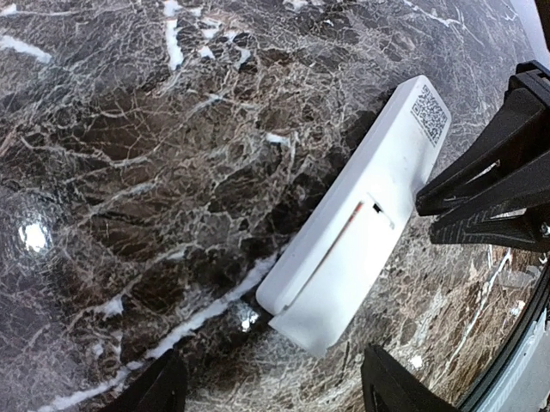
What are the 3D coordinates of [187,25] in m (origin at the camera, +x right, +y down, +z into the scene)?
(-0.035, -0.080, 0.109)

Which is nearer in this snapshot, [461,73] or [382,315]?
[382,315]

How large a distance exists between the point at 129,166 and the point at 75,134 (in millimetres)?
26

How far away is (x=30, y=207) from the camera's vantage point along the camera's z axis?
8.4cm

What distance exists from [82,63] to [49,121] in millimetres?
27

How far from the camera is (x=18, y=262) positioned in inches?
3.18

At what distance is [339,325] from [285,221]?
0.049 meters

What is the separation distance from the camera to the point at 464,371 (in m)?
0.189

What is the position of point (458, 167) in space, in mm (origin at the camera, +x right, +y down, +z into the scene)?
(82, -17, 108)

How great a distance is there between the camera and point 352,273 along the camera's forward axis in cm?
11.1

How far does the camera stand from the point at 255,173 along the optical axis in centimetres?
12.0

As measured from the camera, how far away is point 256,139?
0.395 ft

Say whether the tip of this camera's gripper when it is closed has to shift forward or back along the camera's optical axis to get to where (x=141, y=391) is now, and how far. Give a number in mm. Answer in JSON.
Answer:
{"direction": "back", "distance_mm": 30}

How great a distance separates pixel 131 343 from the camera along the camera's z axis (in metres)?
0.097

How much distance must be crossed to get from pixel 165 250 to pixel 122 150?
41 mm

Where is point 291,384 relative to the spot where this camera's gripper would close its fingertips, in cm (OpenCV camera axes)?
(0.9, 3.0, 3.0)

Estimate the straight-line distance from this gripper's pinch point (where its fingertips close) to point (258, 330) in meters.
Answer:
0.026

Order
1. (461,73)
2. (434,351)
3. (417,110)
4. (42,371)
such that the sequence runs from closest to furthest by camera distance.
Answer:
(42,371) → (417,110) → (434,351) → (461,73)

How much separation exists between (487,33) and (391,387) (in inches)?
15.44

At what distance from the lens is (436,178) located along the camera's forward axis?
4.54 inches

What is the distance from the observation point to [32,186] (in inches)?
3.32

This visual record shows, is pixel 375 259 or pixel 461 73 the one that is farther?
pixel 461 73

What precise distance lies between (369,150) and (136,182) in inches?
3.86

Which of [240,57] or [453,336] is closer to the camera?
[240,57]

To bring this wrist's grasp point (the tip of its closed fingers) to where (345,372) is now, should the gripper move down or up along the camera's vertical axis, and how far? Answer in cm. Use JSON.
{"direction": "down", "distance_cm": 3.4}

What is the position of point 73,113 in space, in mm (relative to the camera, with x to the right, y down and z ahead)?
(-73, -35, 91)

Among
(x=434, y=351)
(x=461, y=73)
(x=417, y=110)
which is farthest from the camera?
(x=461, y=73)
